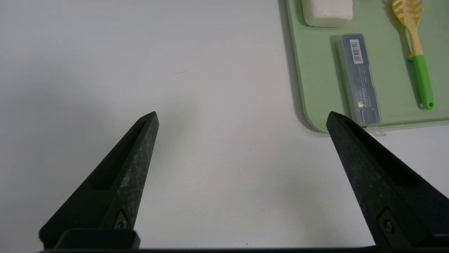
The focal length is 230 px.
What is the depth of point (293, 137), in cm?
28.9
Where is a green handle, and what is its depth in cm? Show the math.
Pixel: (424, 86)
Opposite edges: (416, 55), (431, 108)
Apparent size = √((431 - 416)² + (108 - 55)²) = 55 px
Actual size ≈ 7.7 cm
Distance = focal length × actual size / apparent size = 230 × 7.7 / 55 = 32.2 cm
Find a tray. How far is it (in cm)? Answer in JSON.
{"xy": [374, 22], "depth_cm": 32.9}
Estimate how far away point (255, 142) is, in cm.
28.2
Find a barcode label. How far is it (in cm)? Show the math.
Pixel: (354, 42)
Opposite edges: (353, 39), (358, 63)
Apparent size = √((358 - 353)² + (63 - 39)²) = 25 px
Actual size ≈ 3.4 cm
Distance = focal length × actual size / apparent size = 230 × 3.4 / 25 = 31.3 cm
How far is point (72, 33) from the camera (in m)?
0.273
